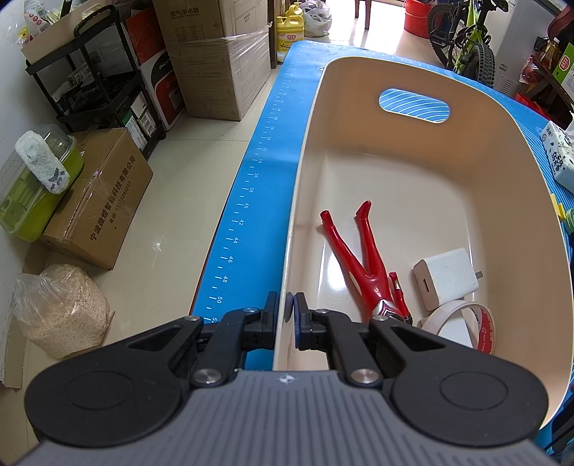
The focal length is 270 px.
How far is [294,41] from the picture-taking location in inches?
44.16

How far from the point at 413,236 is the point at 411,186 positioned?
6.3 cm

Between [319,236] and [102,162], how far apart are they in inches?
27.45

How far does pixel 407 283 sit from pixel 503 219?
124mm

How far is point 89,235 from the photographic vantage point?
593 millimetres

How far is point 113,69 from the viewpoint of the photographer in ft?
2.18

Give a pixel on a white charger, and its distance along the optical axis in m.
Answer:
[444, 277], 0.199 m

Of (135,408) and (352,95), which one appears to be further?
(352,95)

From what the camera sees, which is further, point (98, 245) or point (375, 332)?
point (98, 245)

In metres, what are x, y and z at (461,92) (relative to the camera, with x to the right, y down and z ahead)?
(0.178, -0.145, 0.201)

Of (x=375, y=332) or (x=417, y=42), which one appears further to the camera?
(x=417, y=42)

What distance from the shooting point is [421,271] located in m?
0.21

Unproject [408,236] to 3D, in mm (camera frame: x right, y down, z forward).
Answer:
(120, 2, 249)

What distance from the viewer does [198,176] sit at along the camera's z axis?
2.821 feet

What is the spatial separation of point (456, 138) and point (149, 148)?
3.260 feet

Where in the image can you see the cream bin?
[305, 172]

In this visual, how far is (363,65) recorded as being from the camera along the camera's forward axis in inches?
8.19

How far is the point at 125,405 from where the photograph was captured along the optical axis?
4.1 centimetres

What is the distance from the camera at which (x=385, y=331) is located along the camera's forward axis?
0.08m

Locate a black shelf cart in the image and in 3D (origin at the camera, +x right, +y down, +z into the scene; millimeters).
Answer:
[96,82], at (-569, -456, 548)
